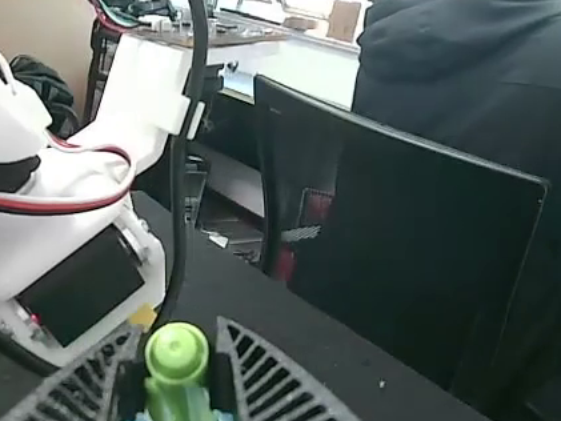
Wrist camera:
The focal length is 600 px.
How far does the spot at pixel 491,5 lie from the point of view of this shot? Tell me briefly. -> 76.7cm, roughly.
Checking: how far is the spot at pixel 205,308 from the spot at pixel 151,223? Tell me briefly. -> Around 20.1cm.
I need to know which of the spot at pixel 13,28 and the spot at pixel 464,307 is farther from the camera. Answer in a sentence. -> That would be the spot at pixel 13,28.
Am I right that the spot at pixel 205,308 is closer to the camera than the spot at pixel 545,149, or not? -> yes
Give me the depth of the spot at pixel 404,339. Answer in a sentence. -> The depth is 79.7cm.
